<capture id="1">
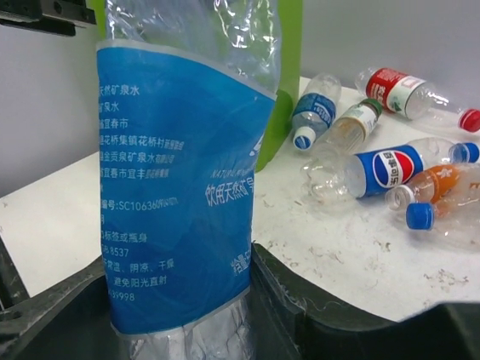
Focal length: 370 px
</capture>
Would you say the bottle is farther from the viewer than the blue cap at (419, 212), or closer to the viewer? Farther
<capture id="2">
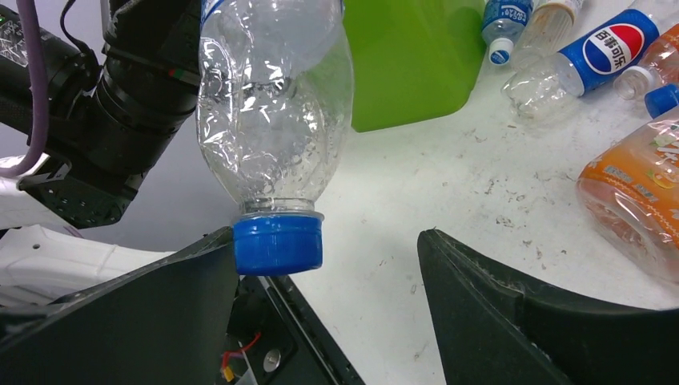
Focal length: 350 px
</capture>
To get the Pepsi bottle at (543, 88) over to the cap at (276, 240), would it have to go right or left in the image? Left
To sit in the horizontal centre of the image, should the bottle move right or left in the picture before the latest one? Left
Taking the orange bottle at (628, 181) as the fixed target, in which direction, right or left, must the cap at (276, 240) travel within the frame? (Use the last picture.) Right
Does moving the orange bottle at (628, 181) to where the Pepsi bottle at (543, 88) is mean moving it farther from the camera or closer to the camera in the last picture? Farther
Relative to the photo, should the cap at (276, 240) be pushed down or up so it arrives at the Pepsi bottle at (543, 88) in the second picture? Up
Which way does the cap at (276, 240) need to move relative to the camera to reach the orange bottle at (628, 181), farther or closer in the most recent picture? Farther
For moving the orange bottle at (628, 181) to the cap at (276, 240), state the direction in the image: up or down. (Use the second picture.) Down
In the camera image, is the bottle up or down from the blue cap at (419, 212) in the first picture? Up
